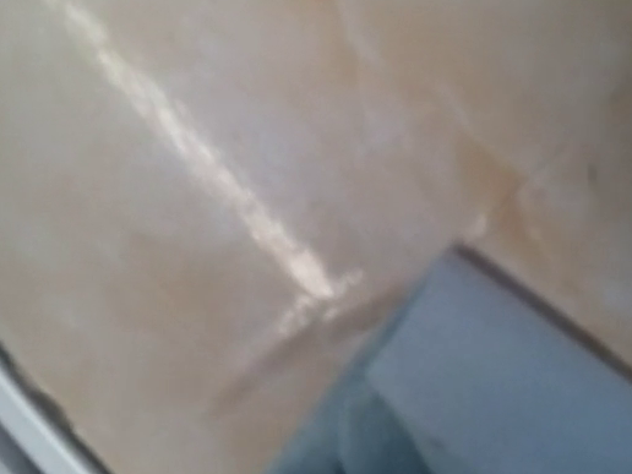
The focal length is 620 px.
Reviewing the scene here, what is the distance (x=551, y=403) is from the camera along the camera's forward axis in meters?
0.09

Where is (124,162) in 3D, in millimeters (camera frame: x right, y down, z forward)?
(-32, -12, 102)

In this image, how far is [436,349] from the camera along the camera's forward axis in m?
0.10

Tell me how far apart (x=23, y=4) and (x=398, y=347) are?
88 millimetres

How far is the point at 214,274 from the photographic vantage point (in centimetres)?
10.1

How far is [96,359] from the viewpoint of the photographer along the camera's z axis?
109 mm

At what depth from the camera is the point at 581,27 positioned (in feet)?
0.27

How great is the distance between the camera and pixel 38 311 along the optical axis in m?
0.11

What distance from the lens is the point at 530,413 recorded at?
0.307 ft

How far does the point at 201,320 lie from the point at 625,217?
0.226ft

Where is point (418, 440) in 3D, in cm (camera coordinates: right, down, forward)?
(1.7, 3.3, 9.8)

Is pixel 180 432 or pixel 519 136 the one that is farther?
pixel 180 432

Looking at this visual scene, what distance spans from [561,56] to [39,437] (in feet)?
0.38

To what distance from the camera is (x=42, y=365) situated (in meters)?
0.11

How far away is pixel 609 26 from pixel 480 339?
0.05m

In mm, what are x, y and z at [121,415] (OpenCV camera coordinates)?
(-36, 33, 110)

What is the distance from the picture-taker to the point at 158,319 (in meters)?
0.10

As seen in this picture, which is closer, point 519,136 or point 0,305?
point 519,136

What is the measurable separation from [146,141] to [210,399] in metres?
0.04

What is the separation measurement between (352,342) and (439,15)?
0.169 feet
